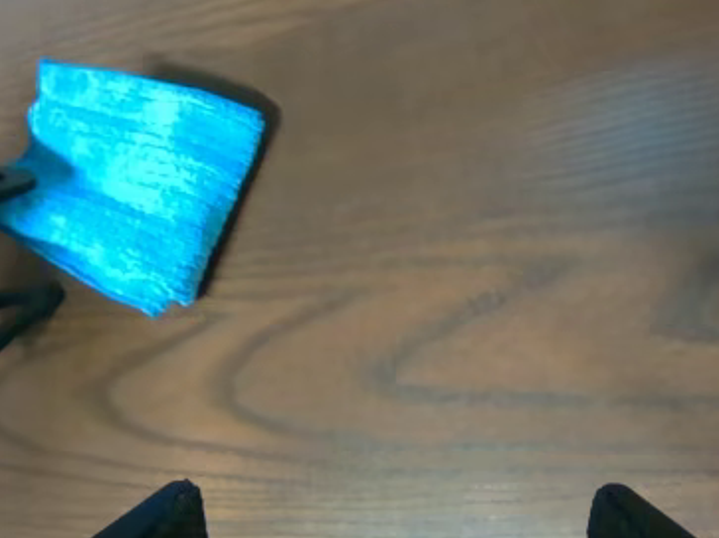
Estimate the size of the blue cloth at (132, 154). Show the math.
Real size ≈ 12.3 cm
Edges: (89, 284), (157, 81)
Apparent size = sqrt((157 - 89)^2 + (284 - 81)^2) = 214 px
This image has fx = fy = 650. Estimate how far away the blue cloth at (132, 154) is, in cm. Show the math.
Depth = focal length * real size / apparent size = 650 * 12.3 / 214 = 37.4 cm
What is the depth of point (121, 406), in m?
0.383
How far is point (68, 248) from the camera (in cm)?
36.4
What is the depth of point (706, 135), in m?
0.279
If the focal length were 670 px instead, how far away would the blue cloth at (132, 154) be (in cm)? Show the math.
Depth = focal length * real size / apparent size = 670 * 12.3 / 214 = 38.5 cm
